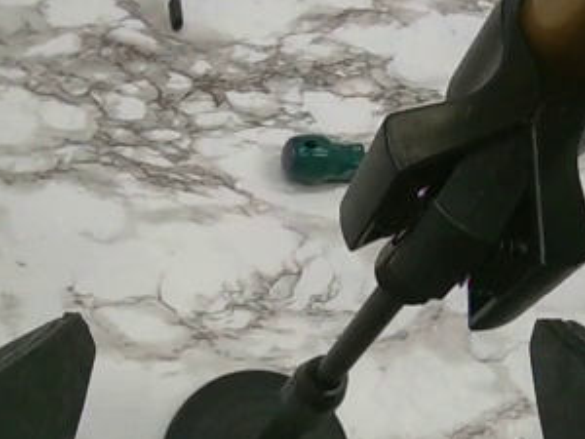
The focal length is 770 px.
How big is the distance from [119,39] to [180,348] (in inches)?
9.74

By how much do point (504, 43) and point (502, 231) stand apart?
1.88 inches

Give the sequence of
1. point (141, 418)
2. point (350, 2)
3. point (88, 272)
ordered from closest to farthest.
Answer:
point (141, 418), point (88, 272), point (350, 2)

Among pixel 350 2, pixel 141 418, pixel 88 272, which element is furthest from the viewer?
pixel 350 2

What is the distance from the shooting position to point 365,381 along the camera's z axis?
0.484 metres

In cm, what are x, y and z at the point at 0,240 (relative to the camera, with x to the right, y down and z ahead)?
(-17.7, 1.3, 47.8)

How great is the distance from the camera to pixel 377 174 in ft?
0.566

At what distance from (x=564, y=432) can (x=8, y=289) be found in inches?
15.75

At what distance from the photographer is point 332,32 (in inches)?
25.23

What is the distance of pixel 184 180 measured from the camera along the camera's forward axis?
0.531 meters

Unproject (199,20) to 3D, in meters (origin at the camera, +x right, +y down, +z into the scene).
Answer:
(-0.072, -0.156, 0.612)

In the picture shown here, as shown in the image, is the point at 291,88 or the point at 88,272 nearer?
the point at 88,272

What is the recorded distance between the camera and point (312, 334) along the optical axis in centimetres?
49.3

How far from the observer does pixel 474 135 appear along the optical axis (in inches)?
6.58

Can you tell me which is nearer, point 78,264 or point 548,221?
point 548,221

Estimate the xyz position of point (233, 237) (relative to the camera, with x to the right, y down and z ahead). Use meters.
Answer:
(-0.039, 0.012, 0.517)

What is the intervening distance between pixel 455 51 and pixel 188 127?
0.843 feet

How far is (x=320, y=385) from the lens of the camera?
1.066ft

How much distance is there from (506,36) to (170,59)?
1.422ft

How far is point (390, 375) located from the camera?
19.32 inches

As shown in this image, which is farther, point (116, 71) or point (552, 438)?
point (116, 71)

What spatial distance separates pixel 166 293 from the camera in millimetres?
485

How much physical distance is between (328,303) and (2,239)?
0.207m
